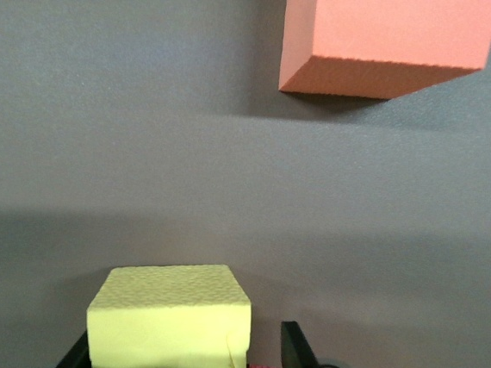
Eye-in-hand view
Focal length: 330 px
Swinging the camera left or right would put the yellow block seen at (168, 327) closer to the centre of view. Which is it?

Left.

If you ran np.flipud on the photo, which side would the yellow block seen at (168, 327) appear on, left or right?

Left.

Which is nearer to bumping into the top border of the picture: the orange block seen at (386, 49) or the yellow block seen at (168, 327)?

The orange block.

